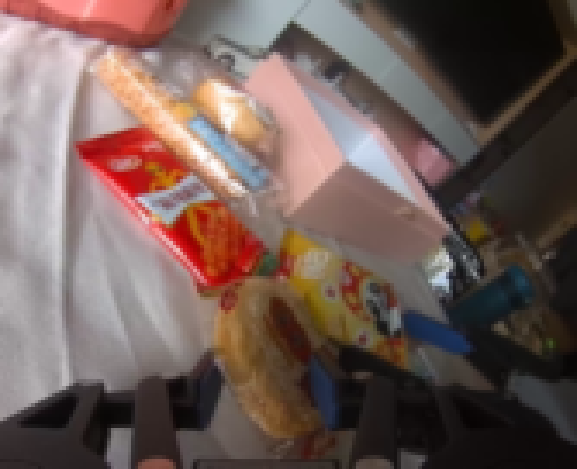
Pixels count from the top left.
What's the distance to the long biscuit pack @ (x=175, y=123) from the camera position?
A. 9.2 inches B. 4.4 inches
A. 9.2 inches
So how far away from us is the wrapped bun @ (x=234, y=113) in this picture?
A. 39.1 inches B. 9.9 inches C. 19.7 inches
B. 9.9 inches
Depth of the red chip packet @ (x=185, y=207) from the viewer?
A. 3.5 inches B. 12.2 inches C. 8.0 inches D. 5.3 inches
C. 8.0 inches
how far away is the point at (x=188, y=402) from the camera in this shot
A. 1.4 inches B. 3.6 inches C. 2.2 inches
B. 3.6 inches
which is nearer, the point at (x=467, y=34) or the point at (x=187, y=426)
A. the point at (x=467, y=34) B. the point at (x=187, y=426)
B. the point at (x=187, y=426)
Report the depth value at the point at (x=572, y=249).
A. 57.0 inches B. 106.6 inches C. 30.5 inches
A. 57.0 inches
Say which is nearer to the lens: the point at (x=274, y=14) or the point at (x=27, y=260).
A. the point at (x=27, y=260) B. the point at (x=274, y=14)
A. the point at (x=27, y=260)
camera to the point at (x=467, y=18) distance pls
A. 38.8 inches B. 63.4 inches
B. 63.4 inches
